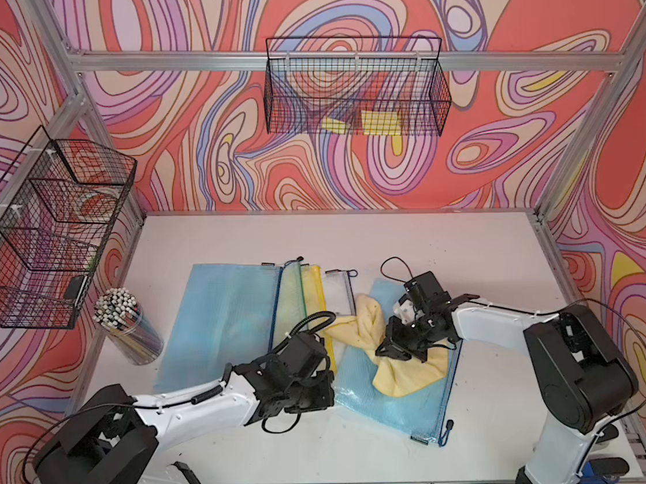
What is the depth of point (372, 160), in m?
1.146
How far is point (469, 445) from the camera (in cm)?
83.3
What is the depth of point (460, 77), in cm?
97.9
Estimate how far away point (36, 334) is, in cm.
83.6
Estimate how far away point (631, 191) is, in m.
0.909
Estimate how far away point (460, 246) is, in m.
1.158
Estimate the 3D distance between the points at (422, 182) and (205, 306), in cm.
67.6
